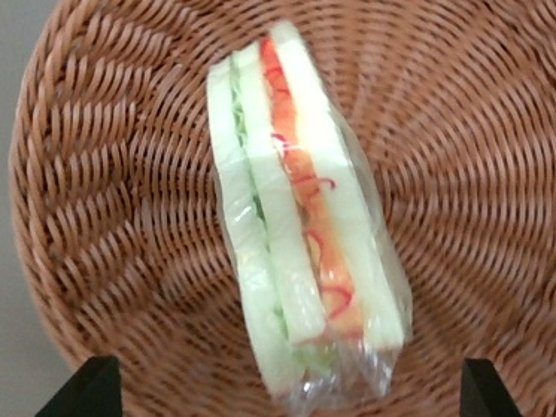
viewer distance to the spot at x=483, y=40: 259 mm
distant one of the spot at x=342, y=221, the spot at x=78, y=110: The spot at x=78, y=110
the spot at x=233, y=124 camera distance: 230 mm
